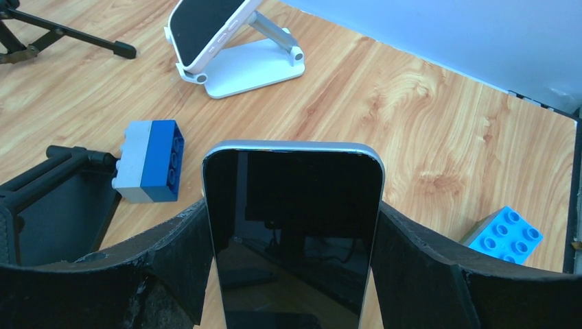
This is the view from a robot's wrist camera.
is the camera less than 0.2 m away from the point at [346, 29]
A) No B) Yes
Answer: A) No
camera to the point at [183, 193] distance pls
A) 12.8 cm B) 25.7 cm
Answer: B) 25.7 cm
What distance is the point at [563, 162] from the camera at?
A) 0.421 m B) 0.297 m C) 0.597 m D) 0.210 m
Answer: B) 0.297 m
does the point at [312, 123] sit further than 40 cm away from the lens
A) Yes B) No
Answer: B) No
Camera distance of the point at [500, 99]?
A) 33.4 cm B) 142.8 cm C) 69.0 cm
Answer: A) 33.4 cm
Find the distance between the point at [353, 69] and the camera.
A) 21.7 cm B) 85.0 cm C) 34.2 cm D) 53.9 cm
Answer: C) 34.2 cm
